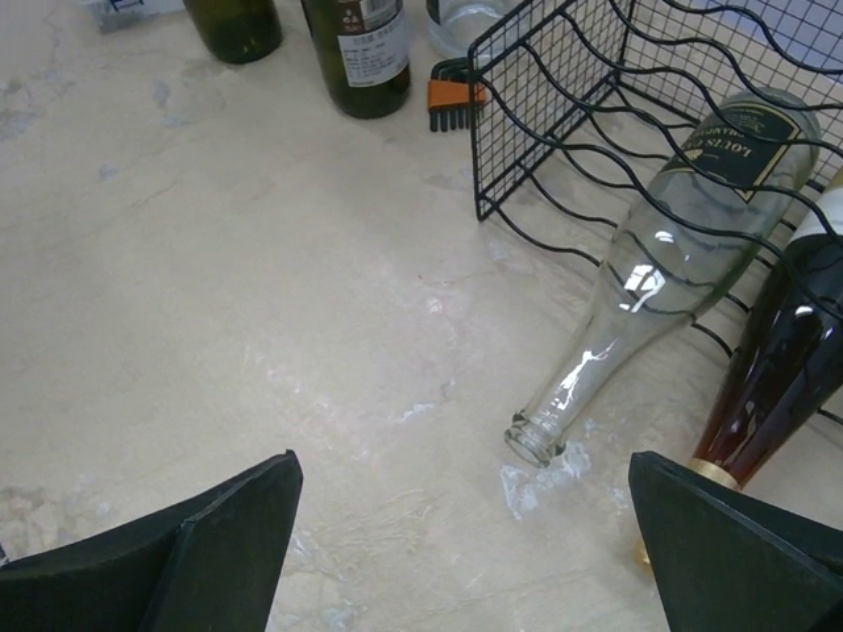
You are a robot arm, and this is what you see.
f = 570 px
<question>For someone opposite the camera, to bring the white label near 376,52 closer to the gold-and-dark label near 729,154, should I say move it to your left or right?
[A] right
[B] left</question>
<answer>B</answer>
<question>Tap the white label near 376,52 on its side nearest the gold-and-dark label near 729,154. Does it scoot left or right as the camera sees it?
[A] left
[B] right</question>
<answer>A</answer>
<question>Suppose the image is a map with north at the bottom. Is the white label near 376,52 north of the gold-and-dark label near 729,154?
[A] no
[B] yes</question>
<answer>A</answer>
